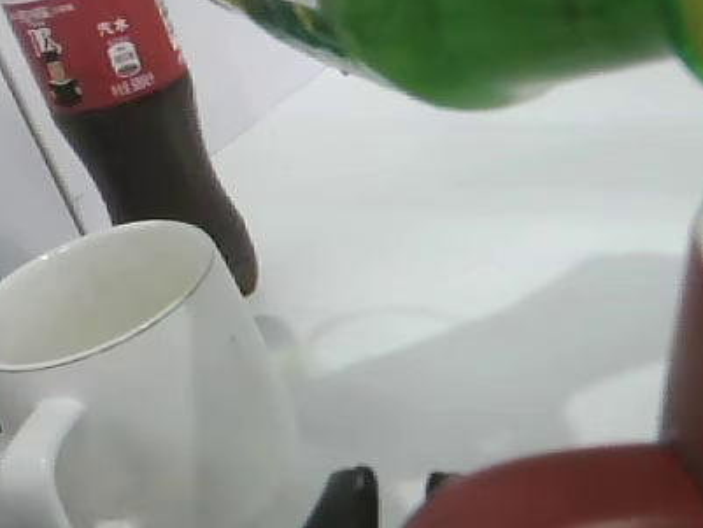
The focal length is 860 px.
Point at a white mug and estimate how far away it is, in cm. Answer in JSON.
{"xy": [116, 353], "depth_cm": 24.4}
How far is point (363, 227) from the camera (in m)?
0.456
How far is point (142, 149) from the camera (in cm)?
36.6
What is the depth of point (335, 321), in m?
0.385
